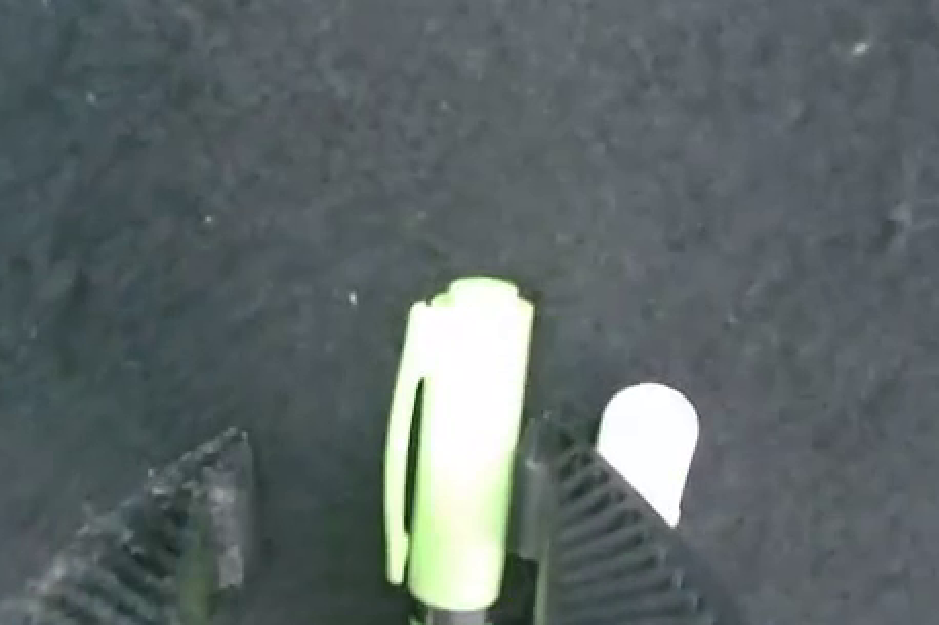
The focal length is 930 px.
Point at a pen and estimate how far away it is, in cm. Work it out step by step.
Position in the image: (470, 337)
Edge pixels: (388, 554), (504, 567)
Apparent size = √((504 − 388)² + (567 − 554)²) = 117 px
Real size ≈ 1.5 cm
Distance from the camera = focal length × real size ÷ apparent size = 930 × 1.5 ÷ 117 = 11.9 cm
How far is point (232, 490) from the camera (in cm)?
11.6
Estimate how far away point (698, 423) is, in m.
0.129
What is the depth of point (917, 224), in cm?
12.2
